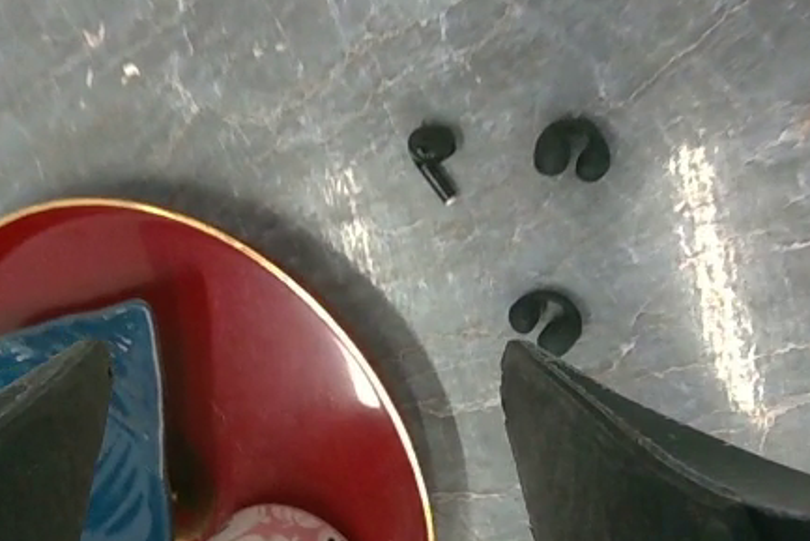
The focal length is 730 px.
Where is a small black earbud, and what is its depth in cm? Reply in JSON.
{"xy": [573, 133], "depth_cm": 26.6}
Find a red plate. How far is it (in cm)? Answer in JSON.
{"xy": [283, 410], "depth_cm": 33.7}
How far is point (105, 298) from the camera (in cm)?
36.2
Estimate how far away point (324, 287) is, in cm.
32.1
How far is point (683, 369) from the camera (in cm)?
27.4
